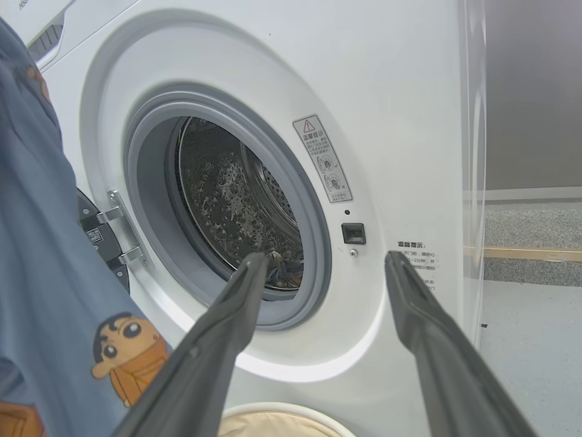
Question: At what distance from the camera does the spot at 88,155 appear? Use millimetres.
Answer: Approximately 460 mm.

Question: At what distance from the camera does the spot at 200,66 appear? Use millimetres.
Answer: Approximately 298 mm.

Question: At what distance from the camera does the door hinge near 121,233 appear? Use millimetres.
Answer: Approximately 512 mm.

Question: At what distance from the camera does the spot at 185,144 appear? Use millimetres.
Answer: Approximately 500 mm.

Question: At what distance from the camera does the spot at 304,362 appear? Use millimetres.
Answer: Approximately 423 mm.

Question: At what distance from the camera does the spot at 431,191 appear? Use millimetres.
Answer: Approximately 211 mm.

